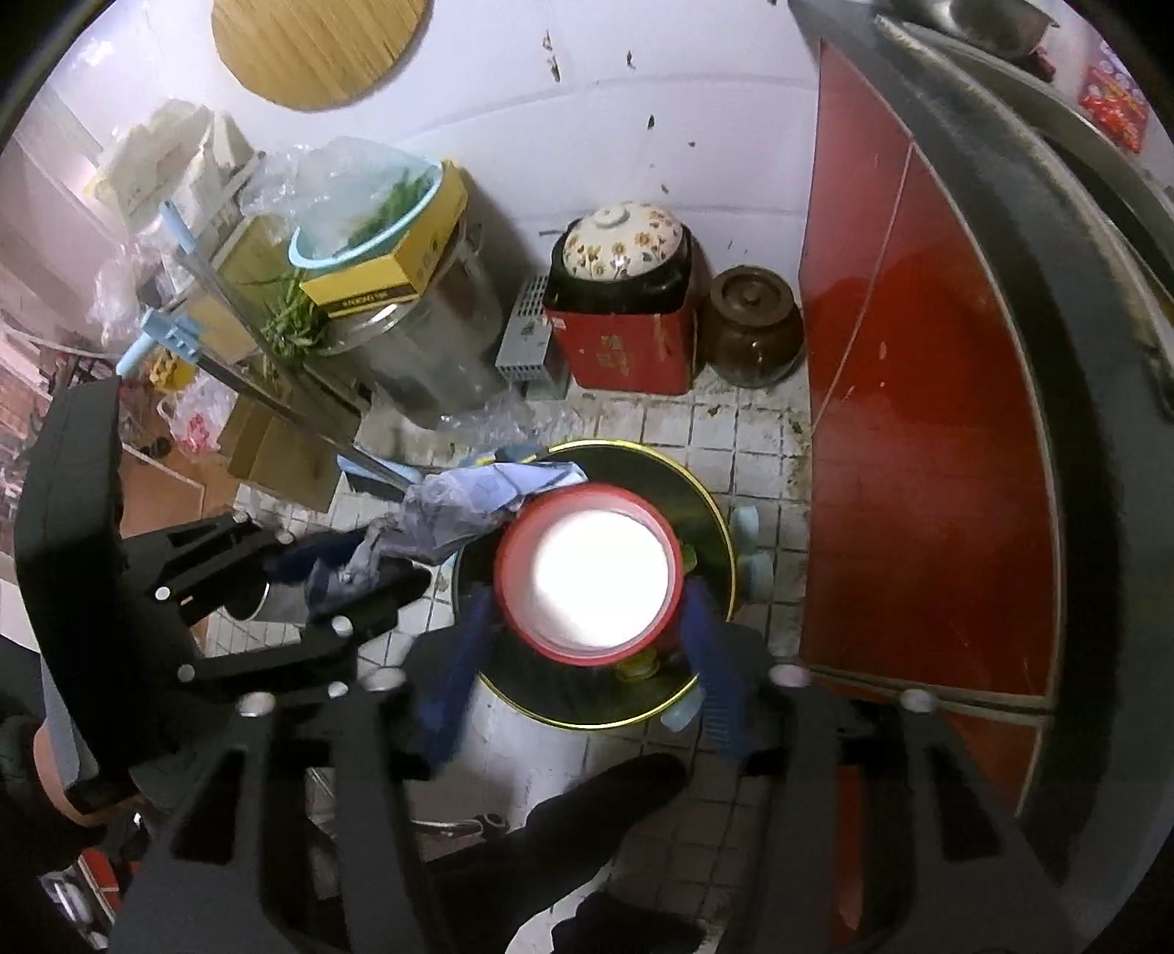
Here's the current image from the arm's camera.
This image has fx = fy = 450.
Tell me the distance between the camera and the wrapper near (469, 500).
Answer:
17.9 centimeters
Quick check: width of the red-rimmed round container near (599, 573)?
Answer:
5.1 centimeters
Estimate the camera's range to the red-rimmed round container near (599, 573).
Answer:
12.3 centimeters
